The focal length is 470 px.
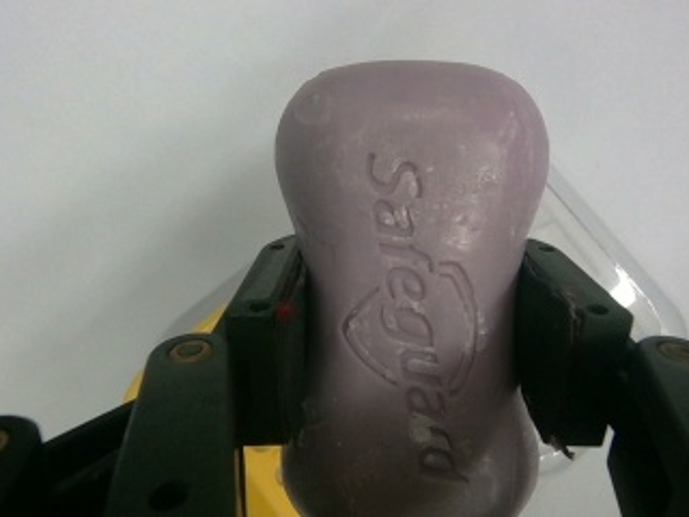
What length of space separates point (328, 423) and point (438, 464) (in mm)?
18

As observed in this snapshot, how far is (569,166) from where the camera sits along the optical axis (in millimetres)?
197

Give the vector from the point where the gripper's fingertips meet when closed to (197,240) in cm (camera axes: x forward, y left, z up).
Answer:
(9.1, 7.8, 1.5)

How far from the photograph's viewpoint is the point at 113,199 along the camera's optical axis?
207 mm

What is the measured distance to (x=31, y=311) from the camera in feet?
0.674

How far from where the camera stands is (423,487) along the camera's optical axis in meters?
0.070

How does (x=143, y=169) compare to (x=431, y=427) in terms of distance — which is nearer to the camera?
(x=431, y=427)

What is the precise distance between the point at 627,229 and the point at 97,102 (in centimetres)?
23.7

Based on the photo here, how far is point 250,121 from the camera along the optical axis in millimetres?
206

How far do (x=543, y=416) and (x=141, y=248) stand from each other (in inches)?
7.07

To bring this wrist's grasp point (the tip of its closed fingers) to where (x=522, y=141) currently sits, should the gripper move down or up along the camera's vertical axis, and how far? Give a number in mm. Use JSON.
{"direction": "up", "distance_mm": 25}

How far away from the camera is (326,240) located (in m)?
0.073

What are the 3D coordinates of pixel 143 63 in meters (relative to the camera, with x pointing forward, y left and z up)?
(0.210, 0.089, 0.087)

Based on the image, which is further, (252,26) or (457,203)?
(252,26)

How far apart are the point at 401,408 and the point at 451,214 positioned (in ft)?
0.098

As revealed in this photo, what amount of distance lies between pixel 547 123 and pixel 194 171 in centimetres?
15.5

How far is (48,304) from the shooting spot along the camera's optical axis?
0.205 metres

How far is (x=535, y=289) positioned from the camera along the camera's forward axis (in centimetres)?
7.8

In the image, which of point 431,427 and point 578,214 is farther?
point 578,214

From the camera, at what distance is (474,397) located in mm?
71

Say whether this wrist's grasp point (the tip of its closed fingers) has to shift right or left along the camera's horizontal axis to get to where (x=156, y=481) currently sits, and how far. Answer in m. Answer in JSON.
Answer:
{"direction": "left", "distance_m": 0.034}

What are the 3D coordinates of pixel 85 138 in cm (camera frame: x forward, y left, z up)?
(20.9, 11.4, 5.3)

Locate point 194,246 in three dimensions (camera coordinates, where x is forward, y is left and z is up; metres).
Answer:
(0.204, 0.064, 0.005)

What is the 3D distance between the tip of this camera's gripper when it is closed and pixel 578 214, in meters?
0.122

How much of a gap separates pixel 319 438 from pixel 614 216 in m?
0.176
